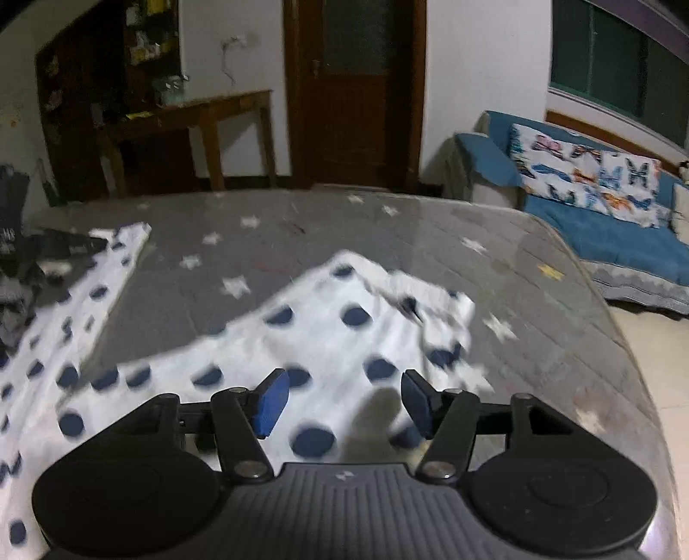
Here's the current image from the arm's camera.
i need the depth for pixel (x=377, y=66)
=> 1.70 meters
Are the camera and pixel (x=490, y=123) separated by more than 2.6 meters? Return a boolean.
=> False
What distance separates pixel (x=256, y=132) from the camera?
=> 1.92 meters
Find how much deeper pixel (x=459, y=78) is than pixel (x=330, y=232) in this image.
=> 1.13 meters
How much distance separates the camera from pixel (x=112, y=293)?
=> 0.25 meters
